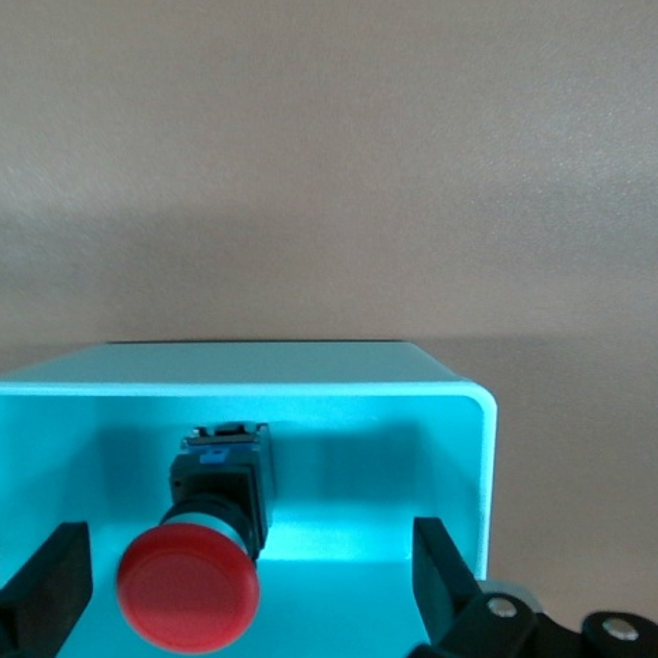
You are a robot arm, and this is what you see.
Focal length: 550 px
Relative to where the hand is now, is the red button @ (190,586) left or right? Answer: left
